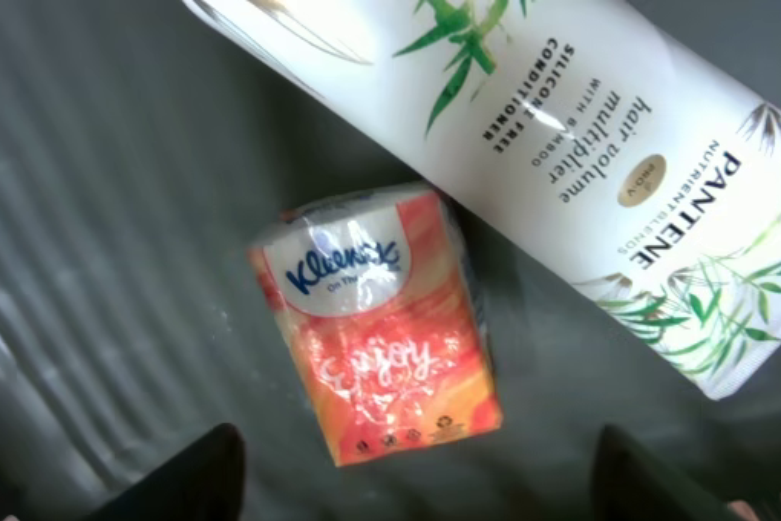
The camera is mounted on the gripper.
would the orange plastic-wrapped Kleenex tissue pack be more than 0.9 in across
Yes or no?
Yes
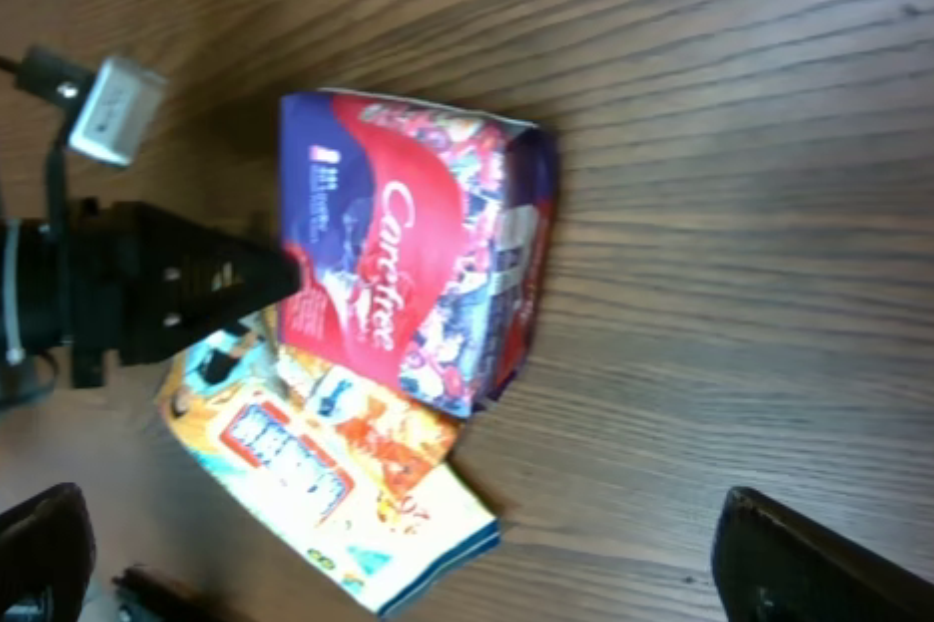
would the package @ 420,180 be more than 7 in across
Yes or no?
No
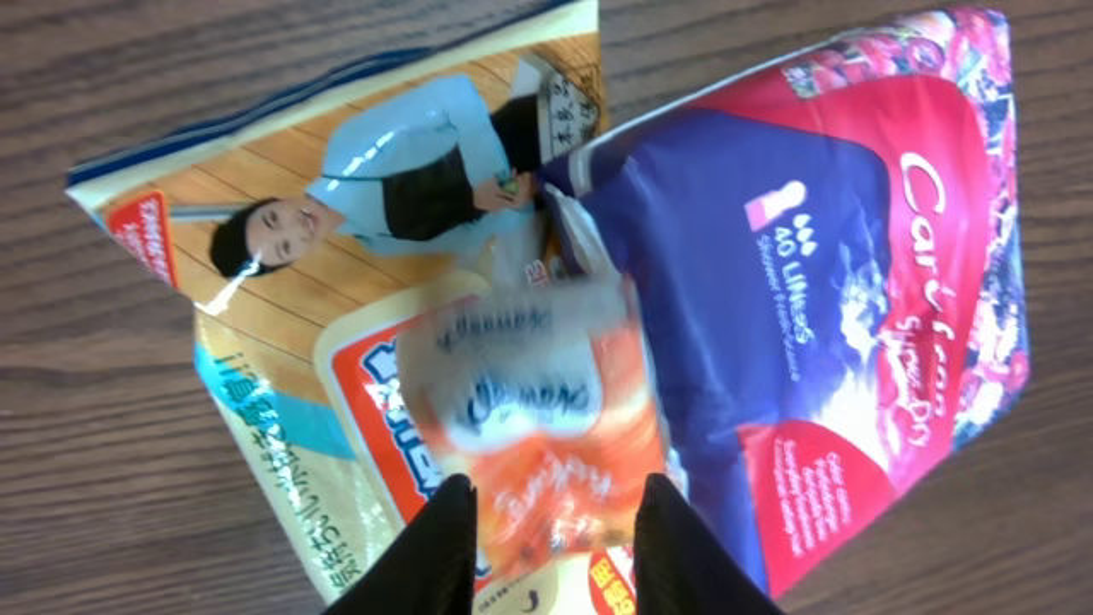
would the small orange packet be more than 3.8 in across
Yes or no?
No
